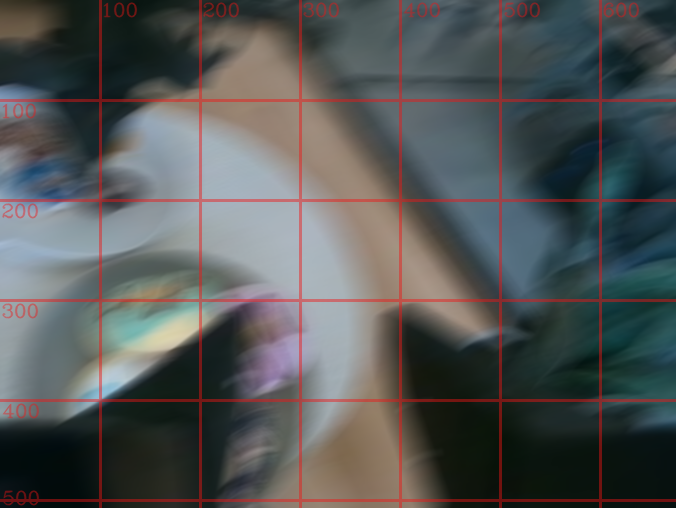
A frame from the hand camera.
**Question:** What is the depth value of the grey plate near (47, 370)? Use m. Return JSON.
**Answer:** {"value_m": 0.281}

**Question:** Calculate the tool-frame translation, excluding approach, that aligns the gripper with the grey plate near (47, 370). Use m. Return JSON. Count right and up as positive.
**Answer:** {"right_m": -0.159, "up_m": -0.111}

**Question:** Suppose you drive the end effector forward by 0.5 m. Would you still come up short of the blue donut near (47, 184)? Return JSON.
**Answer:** {"value": false}

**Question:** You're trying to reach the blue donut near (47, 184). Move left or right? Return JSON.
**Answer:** {"value": "left"}

